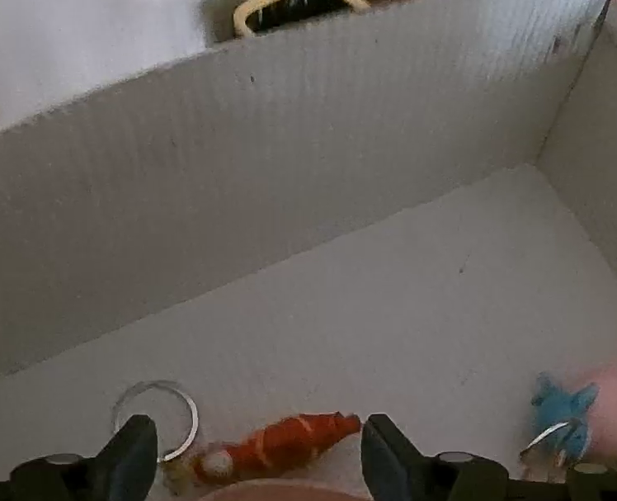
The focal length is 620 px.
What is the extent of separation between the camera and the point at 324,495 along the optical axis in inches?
6.69

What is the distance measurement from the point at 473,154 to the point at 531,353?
0.08 m

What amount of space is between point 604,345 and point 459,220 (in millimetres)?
80

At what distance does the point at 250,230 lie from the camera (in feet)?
0.68

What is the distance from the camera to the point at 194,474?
181mm

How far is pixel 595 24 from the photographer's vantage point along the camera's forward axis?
20.3 cm

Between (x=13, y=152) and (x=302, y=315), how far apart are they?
125mm

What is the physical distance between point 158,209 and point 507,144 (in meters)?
0.15

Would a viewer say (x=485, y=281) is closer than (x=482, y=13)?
No

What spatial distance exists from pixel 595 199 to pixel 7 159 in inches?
8.81

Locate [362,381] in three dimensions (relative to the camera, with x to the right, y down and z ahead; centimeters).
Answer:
(1.9, 4.6, 21.5)

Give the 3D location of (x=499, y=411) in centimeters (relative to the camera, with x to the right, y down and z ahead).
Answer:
(7.0, 5.8, 21.2)

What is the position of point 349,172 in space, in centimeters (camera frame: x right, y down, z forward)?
(1.4, -2.6, 20.9)

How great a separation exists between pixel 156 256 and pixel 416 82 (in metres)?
0.10

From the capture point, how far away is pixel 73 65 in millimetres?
1008

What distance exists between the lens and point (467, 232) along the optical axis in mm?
250

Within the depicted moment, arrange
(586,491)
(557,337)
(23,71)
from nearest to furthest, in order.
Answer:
(586,491)
(557,337)
(23,71)

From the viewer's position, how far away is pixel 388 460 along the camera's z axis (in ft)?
0.38

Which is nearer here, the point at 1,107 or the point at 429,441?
the point at 429,441

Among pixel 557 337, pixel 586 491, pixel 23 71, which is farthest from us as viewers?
pixel 23 71

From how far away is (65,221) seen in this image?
0.16 meters

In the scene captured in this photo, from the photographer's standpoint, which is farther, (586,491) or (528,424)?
(528,424)

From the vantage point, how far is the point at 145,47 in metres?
1.07
